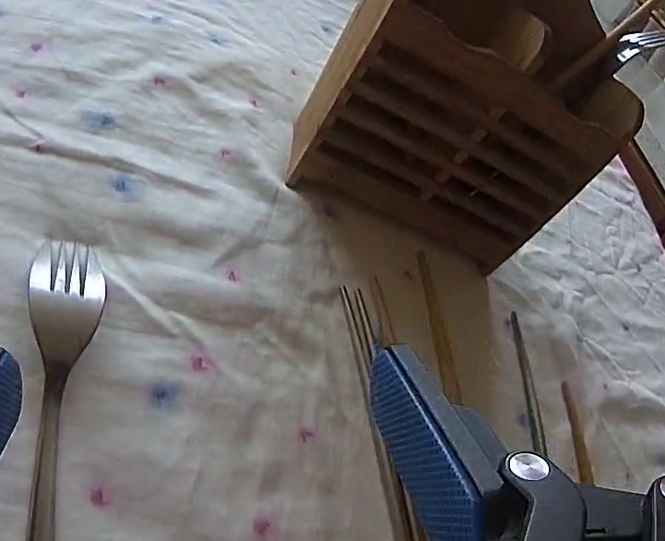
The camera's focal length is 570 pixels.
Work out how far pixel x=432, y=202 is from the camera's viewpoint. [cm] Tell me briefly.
From where the picture was taken, pixel x=432, y=202 is about 30.4 cm away.

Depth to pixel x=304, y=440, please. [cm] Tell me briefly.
The range from the camera to pixel x=304, y=440 is 21.7 cm.

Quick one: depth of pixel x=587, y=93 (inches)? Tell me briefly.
Pixel x=587, y=93 appears at a camera distance of 11.4 in.

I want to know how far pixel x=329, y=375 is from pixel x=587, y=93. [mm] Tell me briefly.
Pixel x=329, y=375 and pixel x=587, y=93 are 208 mm apart.

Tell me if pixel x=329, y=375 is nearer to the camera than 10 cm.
no

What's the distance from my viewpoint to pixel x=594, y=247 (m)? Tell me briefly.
Pixel x=594, y=247 has a depth from the camera of 0.447 m.

